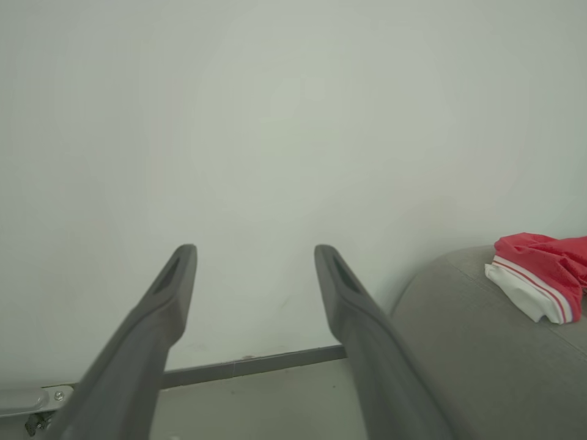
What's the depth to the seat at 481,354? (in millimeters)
496mm.
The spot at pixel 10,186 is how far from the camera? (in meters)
0.358m.
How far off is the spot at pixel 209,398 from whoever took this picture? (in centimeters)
60.4cm.
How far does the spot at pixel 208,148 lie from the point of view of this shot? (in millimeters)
433mm.
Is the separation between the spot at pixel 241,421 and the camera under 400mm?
No.
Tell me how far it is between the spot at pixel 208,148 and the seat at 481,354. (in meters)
0.525m.
